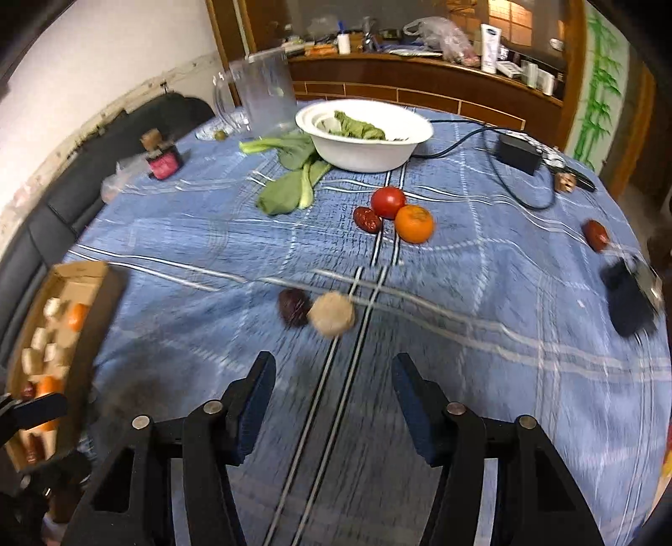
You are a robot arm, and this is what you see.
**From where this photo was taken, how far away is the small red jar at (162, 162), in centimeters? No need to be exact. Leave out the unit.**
32

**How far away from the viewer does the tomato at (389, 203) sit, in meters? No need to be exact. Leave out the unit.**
0.21

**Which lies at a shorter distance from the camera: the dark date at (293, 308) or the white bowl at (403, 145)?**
dark date

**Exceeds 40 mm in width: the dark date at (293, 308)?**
No.

